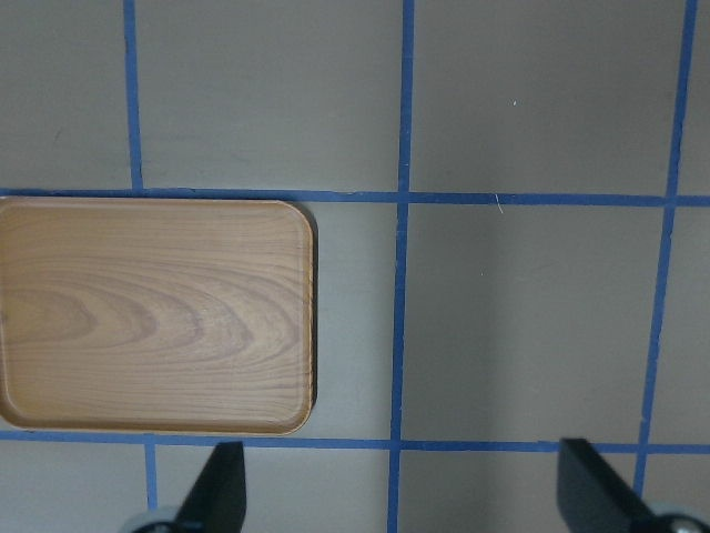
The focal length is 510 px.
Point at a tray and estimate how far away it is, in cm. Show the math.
Position in the image: (156, 315)
Edges: (155, 431), (158, 200)
Apparent size = sqrt((158 - 155)**2 + (431 - 200)**2) = 231 px
True size ~ 22.4 cm
Distance = focal length * true size / apparent size = 510 * 22.4 / 231 = 49.5 cm
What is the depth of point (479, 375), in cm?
49.0
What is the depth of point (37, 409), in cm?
49.8
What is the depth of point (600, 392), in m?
0.491
